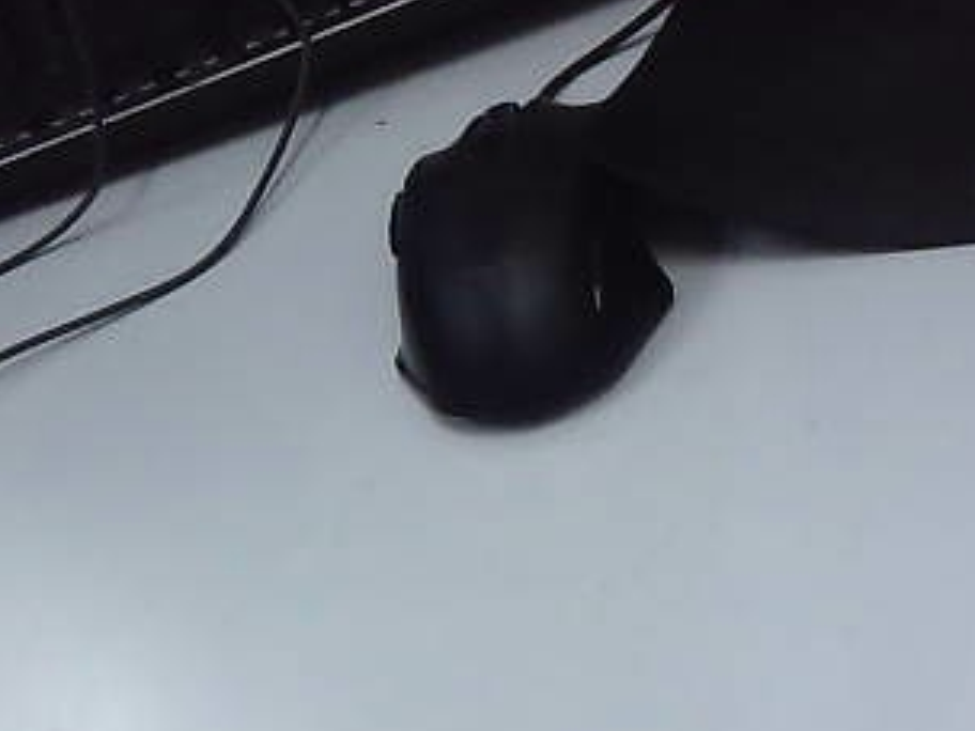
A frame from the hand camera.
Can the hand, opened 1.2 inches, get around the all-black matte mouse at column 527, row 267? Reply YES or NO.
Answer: NO.
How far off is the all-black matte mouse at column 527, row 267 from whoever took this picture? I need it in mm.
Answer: Around 328 millimeters.
